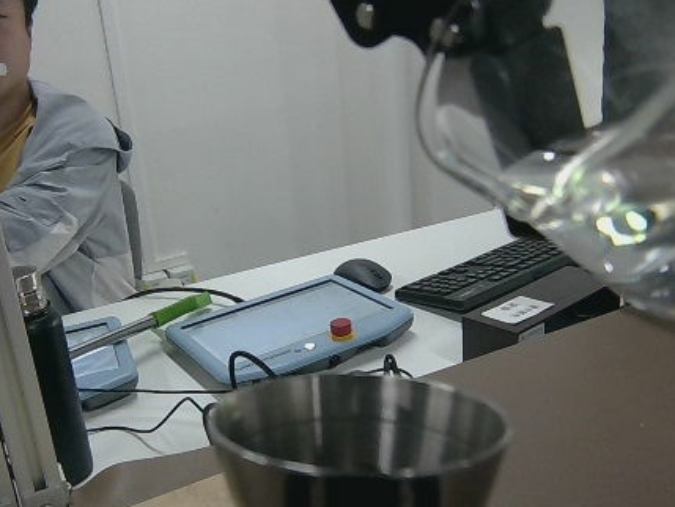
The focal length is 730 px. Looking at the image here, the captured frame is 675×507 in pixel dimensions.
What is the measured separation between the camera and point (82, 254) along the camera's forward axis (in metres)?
1.196

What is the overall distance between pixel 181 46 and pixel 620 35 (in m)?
2.440

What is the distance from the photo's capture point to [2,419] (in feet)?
1.576

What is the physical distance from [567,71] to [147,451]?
722 mm

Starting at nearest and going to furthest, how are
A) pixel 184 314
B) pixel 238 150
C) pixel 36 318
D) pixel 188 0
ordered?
1. pixel 36 318
2. pixel 184 314
3. pixel 188 0
4. pixel 238 150

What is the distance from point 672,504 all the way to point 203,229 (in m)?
2.244

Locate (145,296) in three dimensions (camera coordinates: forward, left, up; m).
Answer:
(1.248, 0.333, -0.075)

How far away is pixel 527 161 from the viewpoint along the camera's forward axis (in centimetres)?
15.7

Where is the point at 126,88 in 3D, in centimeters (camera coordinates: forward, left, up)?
(236.6, 68.6, 53.5)

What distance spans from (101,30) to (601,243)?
238.6cm

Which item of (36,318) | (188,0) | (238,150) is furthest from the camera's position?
(238,150)

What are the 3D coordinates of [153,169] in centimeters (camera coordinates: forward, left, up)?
(247.0, 62.7, 28.7)

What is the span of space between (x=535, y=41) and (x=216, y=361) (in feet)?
2.661

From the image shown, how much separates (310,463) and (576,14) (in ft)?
0.370

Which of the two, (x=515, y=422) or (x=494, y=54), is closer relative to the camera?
(x=494, y=54)

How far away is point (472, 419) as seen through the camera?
171mm

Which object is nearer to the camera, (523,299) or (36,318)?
(36,318)

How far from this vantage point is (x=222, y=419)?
16.2 cm

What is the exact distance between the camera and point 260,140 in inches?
104.11

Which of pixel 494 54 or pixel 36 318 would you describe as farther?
pixel 36 318

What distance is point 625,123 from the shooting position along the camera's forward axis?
0.486 feet

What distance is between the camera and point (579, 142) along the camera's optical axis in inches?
5.98

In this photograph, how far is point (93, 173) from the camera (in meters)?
1.232
